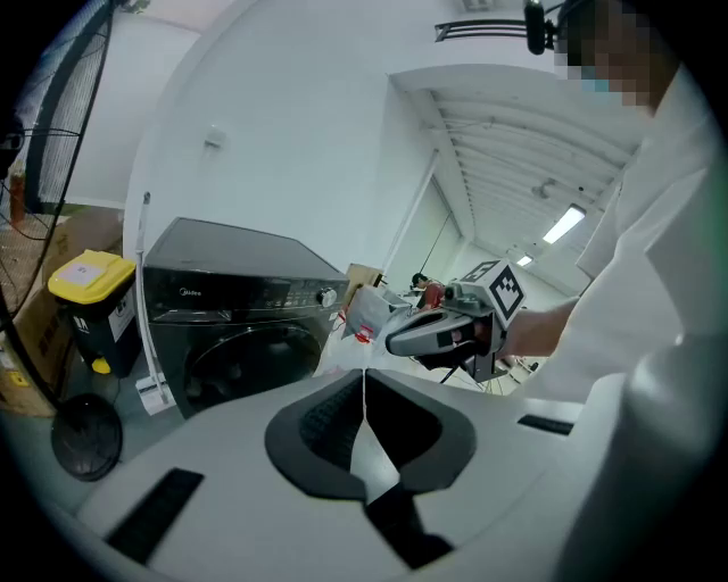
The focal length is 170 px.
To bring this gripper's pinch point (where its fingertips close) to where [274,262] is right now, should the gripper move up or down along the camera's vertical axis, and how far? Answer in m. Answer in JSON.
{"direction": "up", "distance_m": 0.137}

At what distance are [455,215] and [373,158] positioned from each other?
282.0cm

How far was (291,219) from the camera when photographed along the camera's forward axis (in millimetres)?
1033

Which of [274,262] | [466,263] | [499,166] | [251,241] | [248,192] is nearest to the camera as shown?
[274,262]

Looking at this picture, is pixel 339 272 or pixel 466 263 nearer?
pixel 339 272

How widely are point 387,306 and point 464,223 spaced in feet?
11.22

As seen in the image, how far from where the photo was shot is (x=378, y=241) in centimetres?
179.1

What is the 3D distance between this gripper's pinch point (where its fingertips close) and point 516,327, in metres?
0.23

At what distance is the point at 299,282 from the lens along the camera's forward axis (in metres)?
0.46

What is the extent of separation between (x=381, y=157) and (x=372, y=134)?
21.0cm

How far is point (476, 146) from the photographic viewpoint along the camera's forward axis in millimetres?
1395

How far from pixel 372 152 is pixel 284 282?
4.342 feet

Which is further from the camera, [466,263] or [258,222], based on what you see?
[466,263]

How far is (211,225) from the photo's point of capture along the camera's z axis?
1.805ft

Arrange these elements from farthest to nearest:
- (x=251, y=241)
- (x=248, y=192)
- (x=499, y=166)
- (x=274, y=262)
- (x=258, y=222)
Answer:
(x=499, y=166) → (x=258, y=222) → (x=248, y=192) → (x=251, y=241) → (x=274, y=262)

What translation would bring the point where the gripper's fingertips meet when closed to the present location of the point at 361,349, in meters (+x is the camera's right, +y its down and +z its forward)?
(-0.024, 0.342, 0.987)

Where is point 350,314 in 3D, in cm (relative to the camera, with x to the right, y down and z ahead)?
(-14.0, 27.3, 188.4)

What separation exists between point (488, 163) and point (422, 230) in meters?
1.38

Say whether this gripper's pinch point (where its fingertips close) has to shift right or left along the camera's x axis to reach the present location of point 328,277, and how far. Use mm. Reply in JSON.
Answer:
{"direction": "left", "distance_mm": 121}

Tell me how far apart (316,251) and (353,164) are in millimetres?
725

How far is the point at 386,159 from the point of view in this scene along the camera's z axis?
4.187ft

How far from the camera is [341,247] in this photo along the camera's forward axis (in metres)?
1.47

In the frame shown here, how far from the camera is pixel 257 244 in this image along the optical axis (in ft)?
1.84

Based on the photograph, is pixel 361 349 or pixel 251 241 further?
pixel 361 349

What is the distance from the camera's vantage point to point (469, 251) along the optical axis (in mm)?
4290

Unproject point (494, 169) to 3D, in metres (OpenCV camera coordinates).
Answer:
(1.642, -1.511, 1.588)

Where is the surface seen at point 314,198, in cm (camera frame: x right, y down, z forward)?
(-33.1, -62.0, 106.0)
